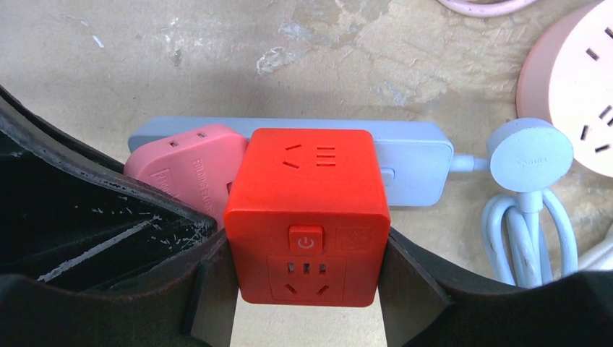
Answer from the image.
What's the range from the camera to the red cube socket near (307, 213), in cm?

10.7 cm

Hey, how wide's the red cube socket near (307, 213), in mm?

57 mm

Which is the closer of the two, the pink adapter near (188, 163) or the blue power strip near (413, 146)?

The pink adapter

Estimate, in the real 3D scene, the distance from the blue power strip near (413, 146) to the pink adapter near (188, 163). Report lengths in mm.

106 mm

